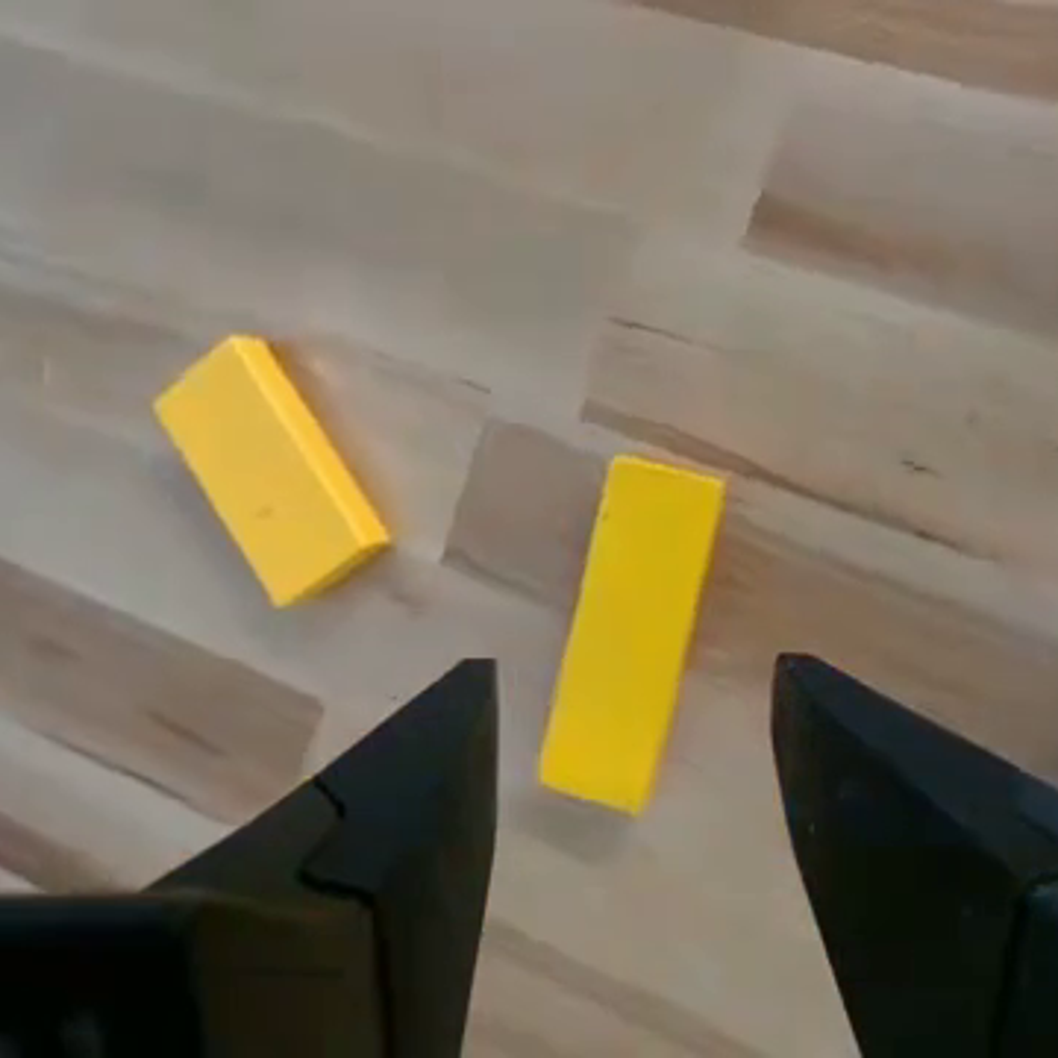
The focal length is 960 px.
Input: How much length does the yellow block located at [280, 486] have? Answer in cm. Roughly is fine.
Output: Roughly 6 cm at its longest.
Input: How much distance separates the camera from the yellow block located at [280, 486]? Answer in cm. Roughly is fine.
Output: Looks like 23 cm.
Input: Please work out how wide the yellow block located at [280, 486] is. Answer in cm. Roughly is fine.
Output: I'd estimate 3 cm.
